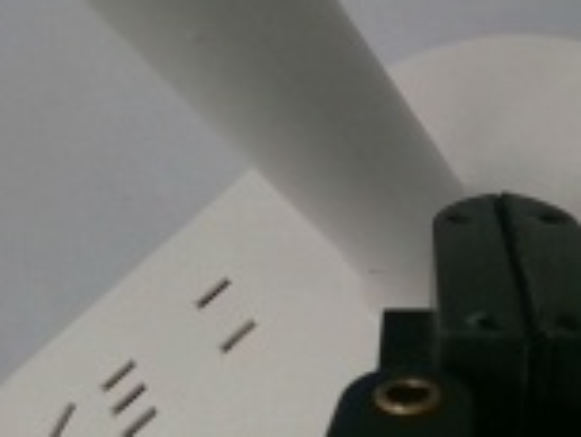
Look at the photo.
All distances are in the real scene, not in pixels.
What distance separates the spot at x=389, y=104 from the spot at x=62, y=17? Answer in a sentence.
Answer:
The distance separating the spot at x=389, y=104 and the spot at x=62, y=17 is roughly 24 cm.
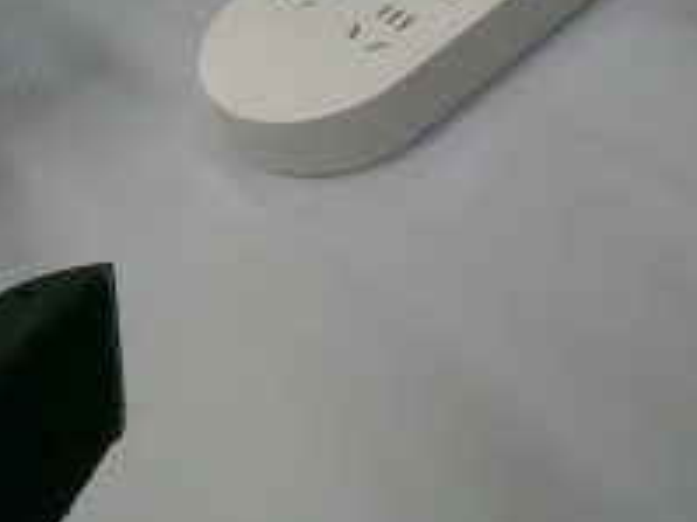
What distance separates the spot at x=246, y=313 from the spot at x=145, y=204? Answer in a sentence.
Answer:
The distance separating the spot at x=246, y=313 and the spot at x=145, y=204 is roughly 7 cm.
